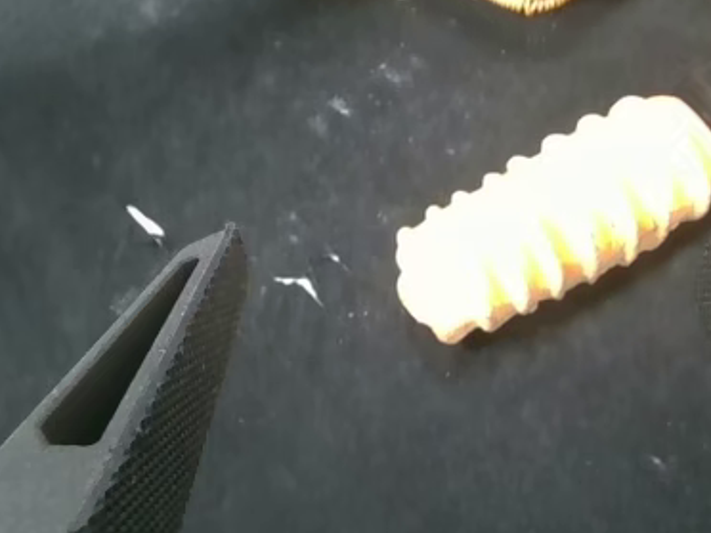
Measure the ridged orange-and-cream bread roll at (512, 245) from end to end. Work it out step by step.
True span ≈ 14.6 cm
Opposite edges: (406, 309), (708, 129)
Span in the image = √((708 - 406)² + (309 - 129)²) = 352 px
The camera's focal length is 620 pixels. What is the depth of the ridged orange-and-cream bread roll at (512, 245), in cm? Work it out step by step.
Depth = focal length × true span / span in the image = 620 × 14.6 / 352 = 25.7 cm
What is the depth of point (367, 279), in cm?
28.9
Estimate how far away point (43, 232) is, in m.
0.341
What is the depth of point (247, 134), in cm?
34.4
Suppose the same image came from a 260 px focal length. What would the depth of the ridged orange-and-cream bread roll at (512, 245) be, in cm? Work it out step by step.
Depth = focal length × true span / span in the image = 260 × 14.6 / 352 = 10.8 cm
